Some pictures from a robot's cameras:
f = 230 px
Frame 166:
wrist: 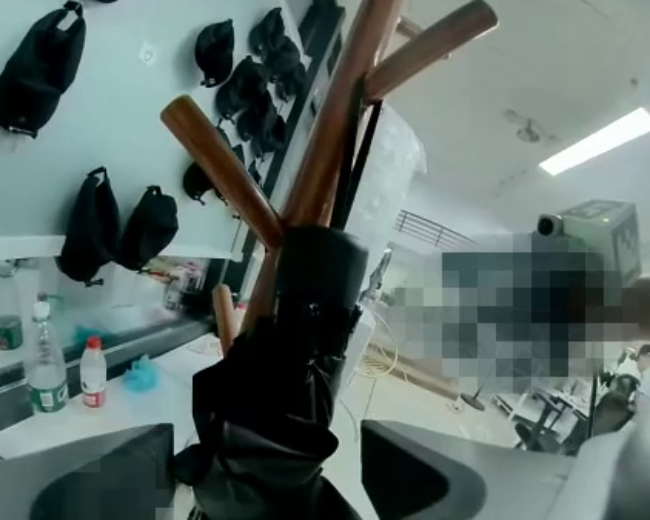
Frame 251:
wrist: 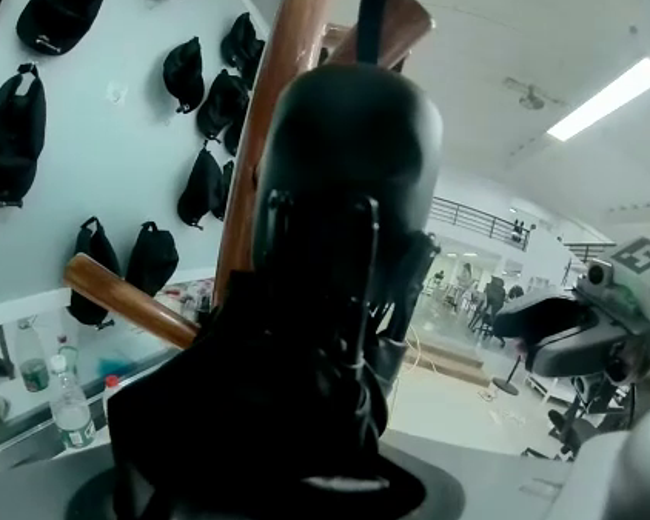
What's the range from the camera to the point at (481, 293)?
roughly 443.4 cm
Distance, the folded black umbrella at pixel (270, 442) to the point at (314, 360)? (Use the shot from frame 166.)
roughly 3.9 cm
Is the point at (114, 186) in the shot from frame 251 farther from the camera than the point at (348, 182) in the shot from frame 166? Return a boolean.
true
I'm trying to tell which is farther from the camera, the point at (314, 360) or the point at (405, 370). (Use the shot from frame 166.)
the point at (405, 370)
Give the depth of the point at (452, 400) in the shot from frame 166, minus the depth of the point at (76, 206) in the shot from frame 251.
225.1 cm
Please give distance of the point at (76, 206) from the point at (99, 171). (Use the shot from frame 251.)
roughly 10.5 cm
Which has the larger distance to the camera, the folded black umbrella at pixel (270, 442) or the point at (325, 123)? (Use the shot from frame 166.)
the point at (325, 123)
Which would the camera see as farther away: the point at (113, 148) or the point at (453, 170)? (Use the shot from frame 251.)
the point at (453, 170)
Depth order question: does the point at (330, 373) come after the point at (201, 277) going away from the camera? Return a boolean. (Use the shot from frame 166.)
false
